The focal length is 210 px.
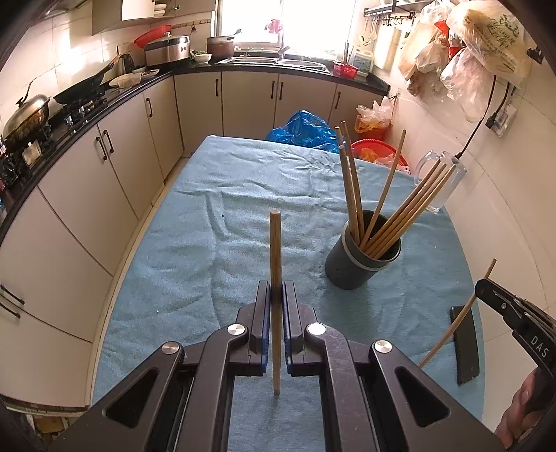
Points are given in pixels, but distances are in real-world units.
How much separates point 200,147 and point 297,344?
52.6cm

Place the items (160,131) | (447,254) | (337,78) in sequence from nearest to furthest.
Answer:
(447,254), (337,78), (160,131)

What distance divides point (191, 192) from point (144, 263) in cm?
16.9

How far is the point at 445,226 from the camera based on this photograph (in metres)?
0.426

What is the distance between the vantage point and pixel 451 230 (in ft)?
1.386

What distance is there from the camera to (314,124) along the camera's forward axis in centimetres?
82.9

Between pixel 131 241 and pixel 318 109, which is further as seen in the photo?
pixel 318 109

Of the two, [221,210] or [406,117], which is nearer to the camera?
[221,210]

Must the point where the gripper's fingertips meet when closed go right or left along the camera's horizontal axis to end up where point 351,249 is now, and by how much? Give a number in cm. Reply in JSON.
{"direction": "right", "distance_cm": 9.1}

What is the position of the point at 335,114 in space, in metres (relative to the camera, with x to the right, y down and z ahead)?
(0.391, -0.774, 1.219)

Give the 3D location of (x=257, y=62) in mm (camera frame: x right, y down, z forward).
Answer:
(-129, -1164, 1127)

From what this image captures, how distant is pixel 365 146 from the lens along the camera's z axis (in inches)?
33.50

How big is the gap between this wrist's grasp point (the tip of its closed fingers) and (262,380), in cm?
17.5

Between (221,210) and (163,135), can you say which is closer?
(221,210)

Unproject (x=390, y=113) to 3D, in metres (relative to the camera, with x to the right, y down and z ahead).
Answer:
(0.637, -0.659, 0.934)

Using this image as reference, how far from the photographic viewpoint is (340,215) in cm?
40.0

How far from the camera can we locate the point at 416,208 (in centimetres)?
23.1

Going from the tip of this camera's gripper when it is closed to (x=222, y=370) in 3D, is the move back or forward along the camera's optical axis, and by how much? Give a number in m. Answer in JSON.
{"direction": "back", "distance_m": 0.078}

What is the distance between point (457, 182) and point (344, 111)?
1060 millimetres

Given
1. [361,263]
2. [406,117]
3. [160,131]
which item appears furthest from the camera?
[160,131]

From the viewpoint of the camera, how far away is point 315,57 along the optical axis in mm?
1266

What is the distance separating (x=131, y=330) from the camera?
0.737ft

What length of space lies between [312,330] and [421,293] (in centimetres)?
35.3

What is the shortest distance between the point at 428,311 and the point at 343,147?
31.9 centimetres

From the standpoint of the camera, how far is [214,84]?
1110 millimetres

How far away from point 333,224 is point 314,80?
3.748ft

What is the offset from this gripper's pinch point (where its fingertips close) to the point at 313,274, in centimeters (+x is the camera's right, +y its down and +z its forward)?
(5.7, 3.0, 18.8)
